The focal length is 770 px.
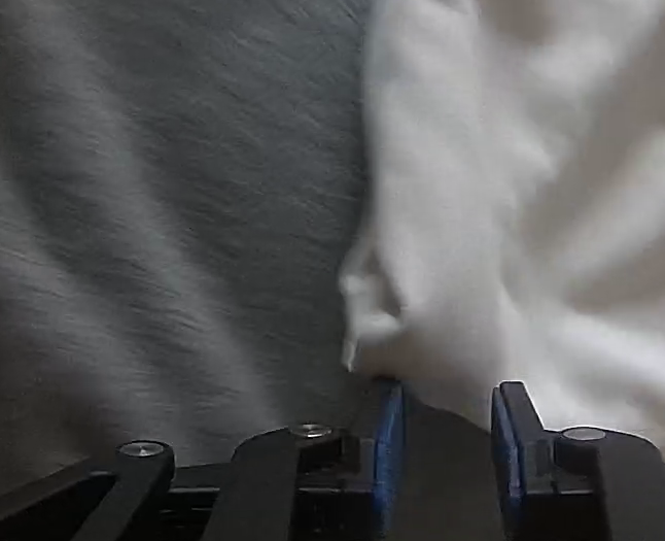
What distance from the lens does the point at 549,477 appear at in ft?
0.327

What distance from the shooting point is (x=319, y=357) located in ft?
0.715

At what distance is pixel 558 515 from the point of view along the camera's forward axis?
0.096 metres

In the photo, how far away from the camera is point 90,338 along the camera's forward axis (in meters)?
0.192

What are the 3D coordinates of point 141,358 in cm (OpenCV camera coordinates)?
(-5.0, 2.3, 19.6)

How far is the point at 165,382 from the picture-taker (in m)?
0.197

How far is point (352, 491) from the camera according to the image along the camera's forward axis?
0.099 metres

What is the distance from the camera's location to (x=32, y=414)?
18.0 cm

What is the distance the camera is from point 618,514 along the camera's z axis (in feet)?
0.260

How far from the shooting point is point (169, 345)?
0.200 metres
